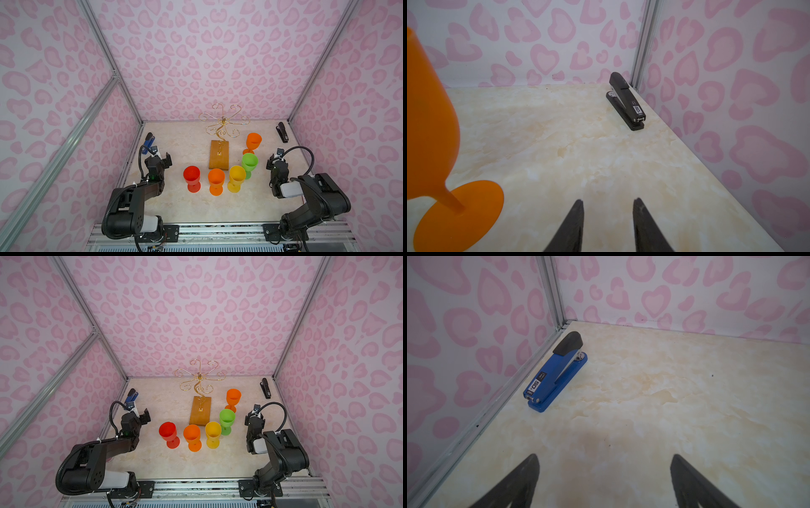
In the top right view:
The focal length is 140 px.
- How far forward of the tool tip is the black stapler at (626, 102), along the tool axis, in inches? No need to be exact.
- 9in
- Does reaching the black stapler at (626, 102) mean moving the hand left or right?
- right
